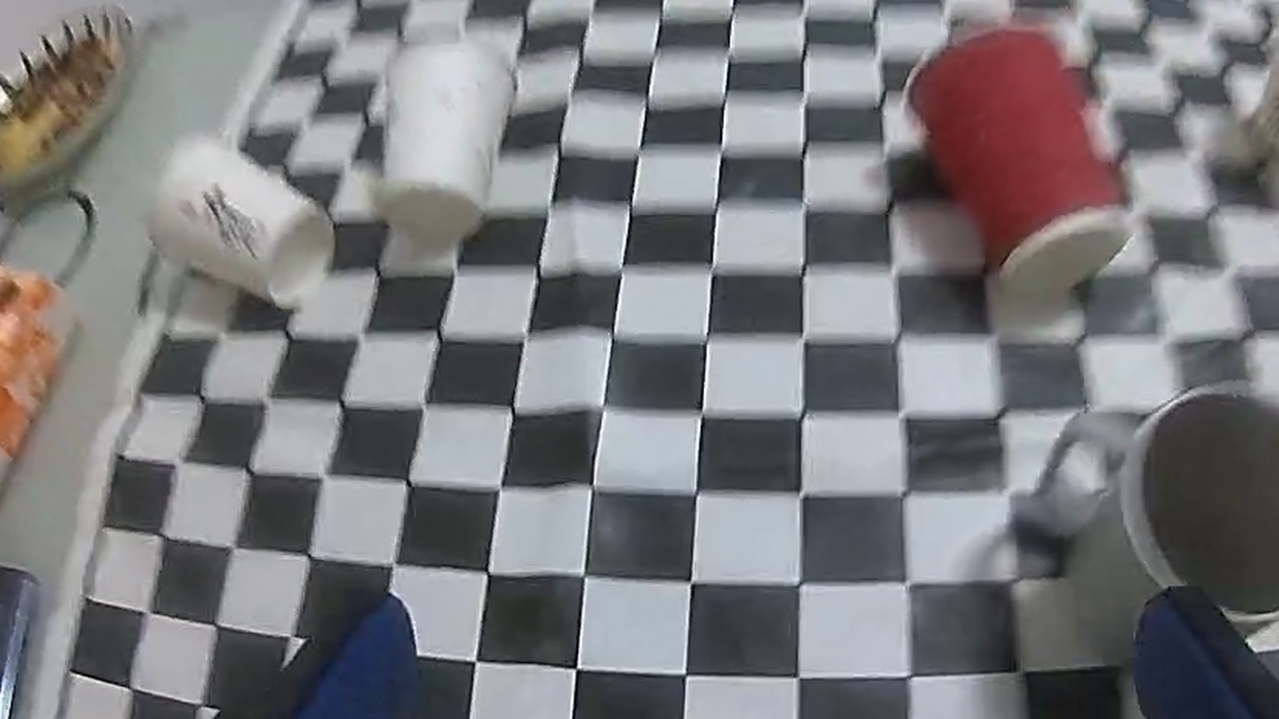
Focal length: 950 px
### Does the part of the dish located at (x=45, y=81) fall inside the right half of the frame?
No

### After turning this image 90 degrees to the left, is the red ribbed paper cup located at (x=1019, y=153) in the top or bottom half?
Top

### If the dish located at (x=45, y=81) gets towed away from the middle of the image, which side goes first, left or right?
Left

